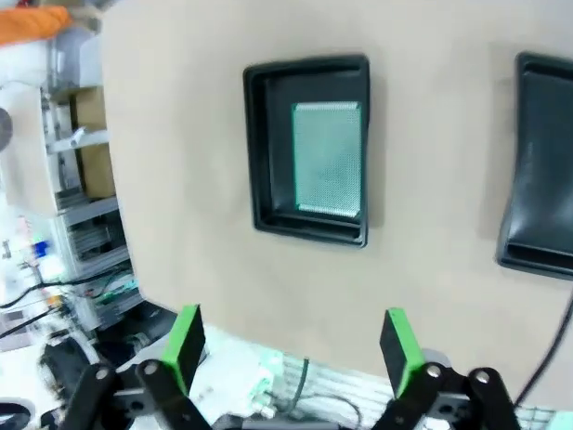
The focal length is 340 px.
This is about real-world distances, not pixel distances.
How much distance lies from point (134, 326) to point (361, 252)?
2239 mm

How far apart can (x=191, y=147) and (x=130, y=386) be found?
40.3cm

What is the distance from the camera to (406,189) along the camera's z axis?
31.8cm

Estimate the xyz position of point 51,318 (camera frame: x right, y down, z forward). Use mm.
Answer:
(-1401, 606, 1558)

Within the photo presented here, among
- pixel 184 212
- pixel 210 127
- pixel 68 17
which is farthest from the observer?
pixel 68 17

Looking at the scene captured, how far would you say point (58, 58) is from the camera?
7.159ft

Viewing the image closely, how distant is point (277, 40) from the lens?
340 mm

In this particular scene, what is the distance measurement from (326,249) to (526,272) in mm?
223

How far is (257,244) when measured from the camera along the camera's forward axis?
0.437 m

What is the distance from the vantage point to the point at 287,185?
0.386 meters

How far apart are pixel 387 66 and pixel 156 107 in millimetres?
348

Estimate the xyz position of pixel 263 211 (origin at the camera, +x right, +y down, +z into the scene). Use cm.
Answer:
(-2.7, -0.4, 39.1)

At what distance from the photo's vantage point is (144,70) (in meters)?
0.462

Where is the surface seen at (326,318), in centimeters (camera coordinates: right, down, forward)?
(5.2, 13.3, 41.4)

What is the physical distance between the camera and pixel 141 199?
1.803 feet

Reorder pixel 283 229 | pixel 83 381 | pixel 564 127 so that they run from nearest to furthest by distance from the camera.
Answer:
pixel 83 381 < pixel 564 127 < pixel 283 229

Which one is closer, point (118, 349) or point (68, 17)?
point (68, 17)

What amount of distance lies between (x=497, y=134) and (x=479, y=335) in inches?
8.59

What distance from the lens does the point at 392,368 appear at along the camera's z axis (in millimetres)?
112

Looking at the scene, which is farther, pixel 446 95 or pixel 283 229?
pixel 283 229

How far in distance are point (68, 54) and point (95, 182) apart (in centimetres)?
144.7

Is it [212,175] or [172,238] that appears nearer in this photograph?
[212,175]

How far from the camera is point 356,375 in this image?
59.4cm
